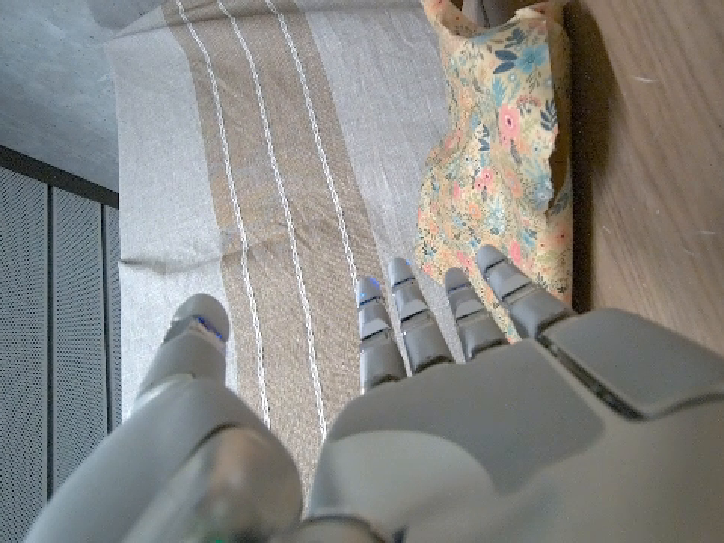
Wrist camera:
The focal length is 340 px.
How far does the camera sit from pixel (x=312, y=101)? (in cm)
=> 74.8
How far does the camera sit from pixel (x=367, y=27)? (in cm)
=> 73.1
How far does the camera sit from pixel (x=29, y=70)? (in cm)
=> 109.0
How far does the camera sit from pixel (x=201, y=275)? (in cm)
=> 73.7
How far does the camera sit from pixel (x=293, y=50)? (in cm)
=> 78.0
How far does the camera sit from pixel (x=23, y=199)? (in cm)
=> 136.1
